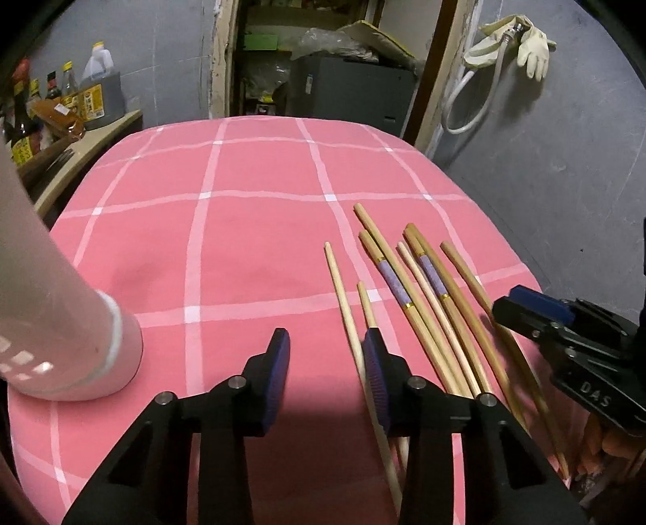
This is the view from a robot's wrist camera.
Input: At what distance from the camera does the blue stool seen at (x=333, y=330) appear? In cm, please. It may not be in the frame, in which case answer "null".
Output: null
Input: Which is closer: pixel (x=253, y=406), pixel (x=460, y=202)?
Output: Pixel (x=253, y=406).
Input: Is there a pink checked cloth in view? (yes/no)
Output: Yes.
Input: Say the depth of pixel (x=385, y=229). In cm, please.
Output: 19.6 cm.
